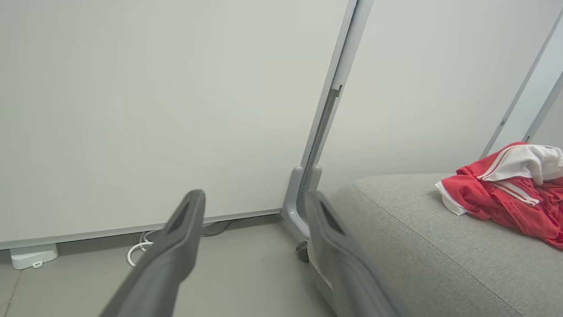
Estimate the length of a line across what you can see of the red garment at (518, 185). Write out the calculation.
True size ≈ 14.3 cm
Edge pixels: (503, 225), (534, 145)
Apparent size = √((534 − 503)² + (225 − 145)²) = 86 px
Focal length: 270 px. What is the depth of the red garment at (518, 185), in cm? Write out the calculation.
Distance from the camera = focal length × true size ÷ apparent size = 270 × 14.3 ÷ 86 = 44.9 cm
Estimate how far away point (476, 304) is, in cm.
35.2
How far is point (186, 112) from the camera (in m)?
0.610
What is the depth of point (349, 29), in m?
0.698
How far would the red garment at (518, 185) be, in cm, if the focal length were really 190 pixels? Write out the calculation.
Distance from the camera = focal length × true size ÷ apparent size = 190 × 14.3 ÷ 86 = 31.6 cm
